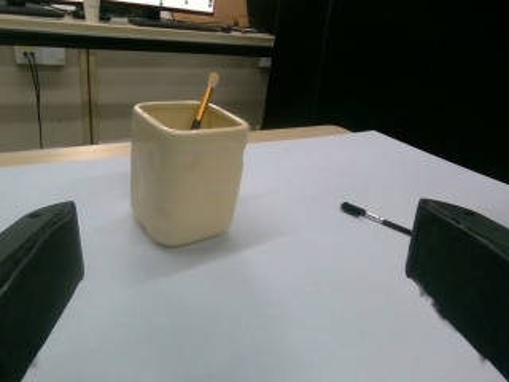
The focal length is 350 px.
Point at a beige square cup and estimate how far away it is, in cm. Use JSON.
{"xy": [185, 159], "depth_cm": 26.1}
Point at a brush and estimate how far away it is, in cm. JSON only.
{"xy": [213, 78], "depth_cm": 32.9}
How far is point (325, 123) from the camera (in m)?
1.54
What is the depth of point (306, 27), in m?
1.40
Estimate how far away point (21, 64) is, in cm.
124.5
